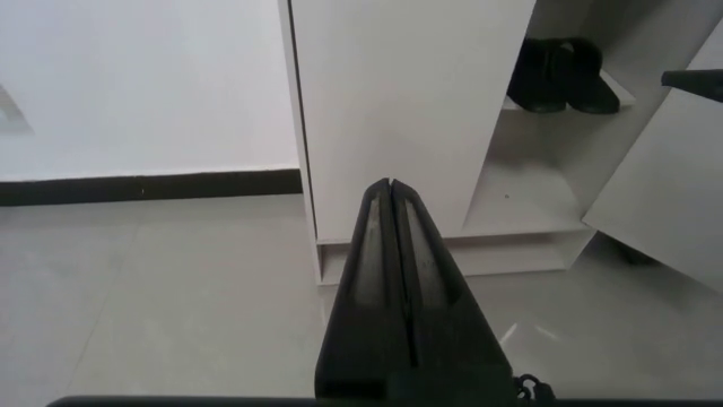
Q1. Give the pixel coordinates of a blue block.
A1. Can't see any blue block.

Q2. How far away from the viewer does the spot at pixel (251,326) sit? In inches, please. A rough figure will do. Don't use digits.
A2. Twenty-eight inches.

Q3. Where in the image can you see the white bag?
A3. White bag not visible.

